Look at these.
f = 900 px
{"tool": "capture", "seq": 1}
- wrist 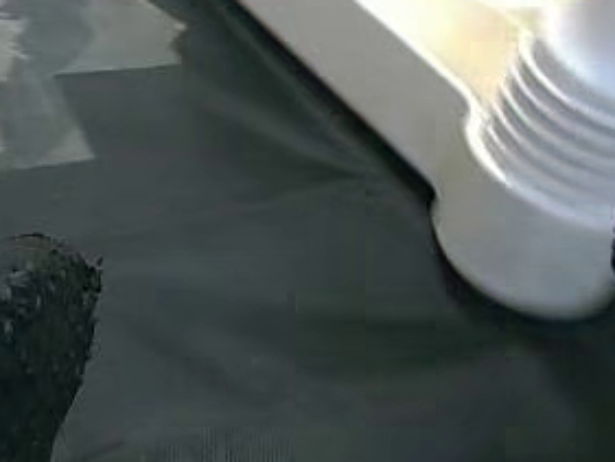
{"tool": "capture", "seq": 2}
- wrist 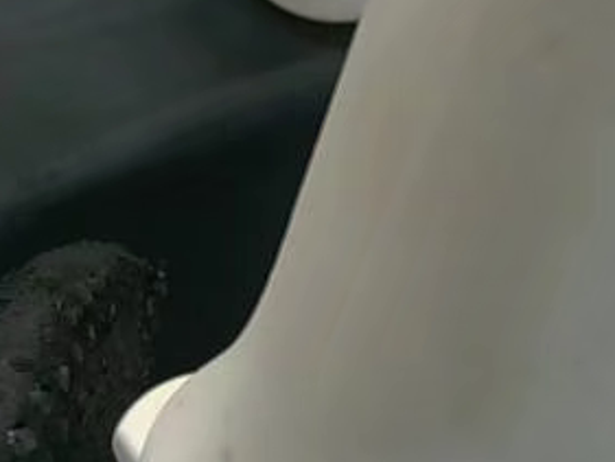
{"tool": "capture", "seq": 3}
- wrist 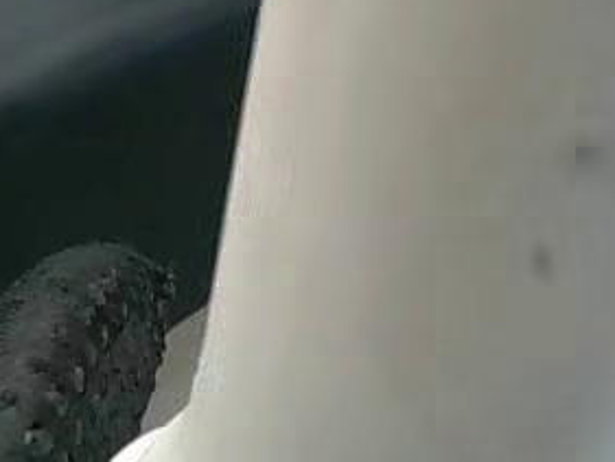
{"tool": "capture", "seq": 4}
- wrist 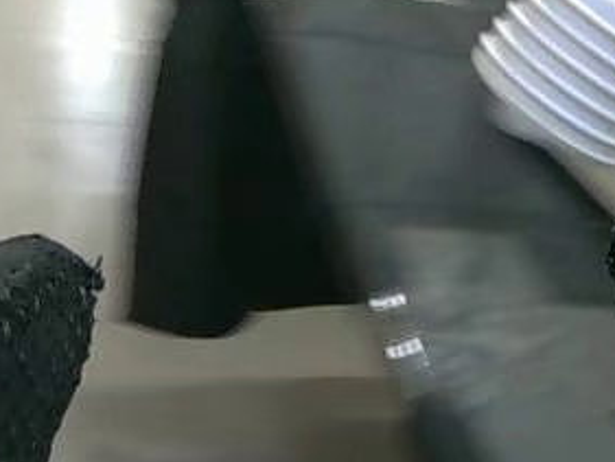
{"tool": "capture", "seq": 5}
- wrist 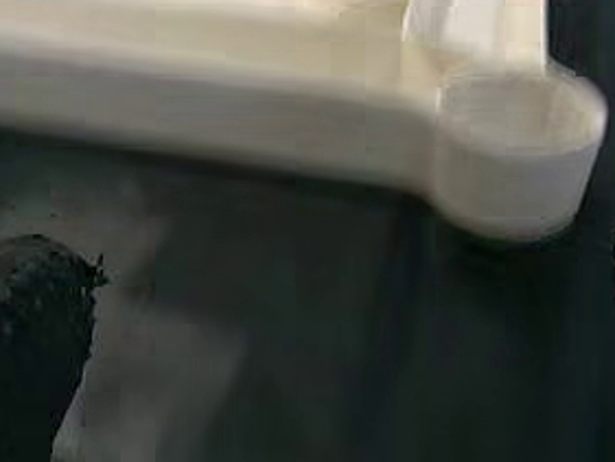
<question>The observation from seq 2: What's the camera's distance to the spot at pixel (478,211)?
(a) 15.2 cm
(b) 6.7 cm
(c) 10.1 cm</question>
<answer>(b)</answer>
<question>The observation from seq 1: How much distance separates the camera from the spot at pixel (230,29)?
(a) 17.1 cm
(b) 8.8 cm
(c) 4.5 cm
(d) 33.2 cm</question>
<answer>(d)</answer>
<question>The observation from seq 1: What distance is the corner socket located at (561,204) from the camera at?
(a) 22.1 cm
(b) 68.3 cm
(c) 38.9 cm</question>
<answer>(a)</answer>
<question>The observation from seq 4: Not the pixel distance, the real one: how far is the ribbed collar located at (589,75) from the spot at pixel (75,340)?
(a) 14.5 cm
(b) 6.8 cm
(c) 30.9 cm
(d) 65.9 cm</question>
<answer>(c)</answer>
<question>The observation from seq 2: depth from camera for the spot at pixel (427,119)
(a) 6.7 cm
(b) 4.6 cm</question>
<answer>(a)</answer>
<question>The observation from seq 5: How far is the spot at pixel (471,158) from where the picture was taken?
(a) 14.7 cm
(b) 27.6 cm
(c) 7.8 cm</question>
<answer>(b)</answer>
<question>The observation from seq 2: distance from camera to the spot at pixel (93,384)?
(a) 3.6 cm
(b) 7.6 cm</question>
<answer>(b)</answer>
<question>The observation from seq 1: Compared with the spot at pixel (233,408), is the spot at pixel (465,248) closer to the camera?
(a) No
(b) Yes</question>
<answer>(a)</answer>
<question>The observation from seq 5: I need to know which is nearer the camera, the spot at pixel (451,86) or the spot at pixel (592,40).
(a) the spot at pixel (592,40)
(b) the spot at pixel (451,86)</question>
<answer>(b)</answer>
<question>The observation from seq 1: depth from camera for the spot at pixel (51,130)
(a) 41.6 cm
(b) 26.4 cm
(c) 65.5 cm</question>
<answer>(b)</answer>
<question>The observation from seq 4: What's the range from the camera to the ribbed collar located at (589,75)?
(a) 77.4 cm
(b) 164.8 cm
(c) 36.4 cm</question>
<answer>(c)</answer>
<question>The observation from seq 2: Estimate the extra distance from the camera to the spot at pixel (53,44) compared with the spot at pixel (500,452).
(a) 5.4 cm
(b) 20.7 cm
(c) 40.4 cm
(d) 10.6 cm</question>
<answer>(b)</answer>
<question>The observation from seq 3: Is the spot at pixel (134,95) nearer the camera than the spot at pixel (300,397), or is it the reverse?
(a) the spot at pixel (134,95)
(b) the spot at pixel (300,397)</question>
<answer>(b)</answer>
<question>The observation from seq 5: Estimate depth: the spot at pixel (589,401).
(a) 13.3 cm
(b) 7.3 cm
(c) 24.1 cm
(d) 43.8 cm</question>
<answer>(c)</answer>
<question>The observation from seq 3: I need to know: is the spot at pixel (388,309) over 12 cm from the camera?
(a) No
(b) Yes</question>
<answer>(a)</answer>
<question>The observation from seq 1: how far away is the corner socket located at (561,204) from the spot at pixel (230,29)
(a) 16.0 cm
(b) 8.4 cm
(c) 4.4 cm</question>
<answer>(a)</answer>
